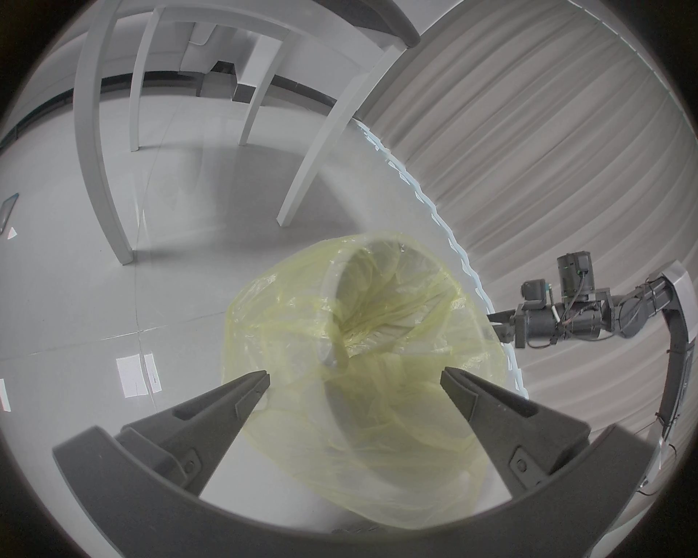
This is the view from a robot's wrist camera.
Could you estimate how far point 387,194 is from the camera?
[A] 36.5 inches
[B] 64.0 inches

A

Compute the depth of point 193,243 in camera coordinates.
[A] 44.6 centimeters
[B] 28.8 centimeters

B

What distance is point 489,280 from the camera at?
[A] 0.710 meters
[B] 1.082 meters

B

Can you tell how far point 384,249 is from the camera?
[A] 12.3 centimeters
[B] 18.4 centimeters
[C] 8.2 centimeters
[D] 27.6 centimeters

B

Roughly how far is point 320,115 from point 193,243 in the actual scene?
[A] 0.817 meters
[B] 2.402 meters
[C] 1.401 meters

C

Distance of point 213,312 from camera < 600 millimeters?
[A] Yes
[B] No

A

